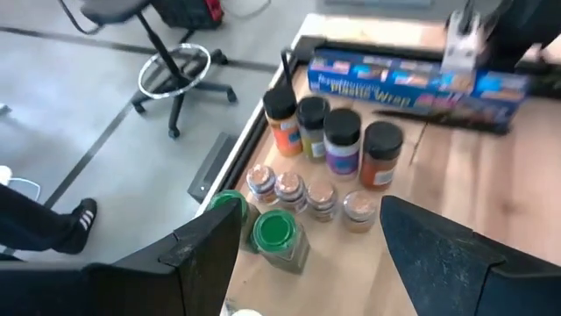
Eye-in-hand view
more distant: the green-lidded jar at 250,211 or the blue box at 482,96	The blue box
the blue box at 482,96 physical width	0.08 meters
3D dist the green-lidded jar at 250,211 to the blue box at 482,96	0.39 meters
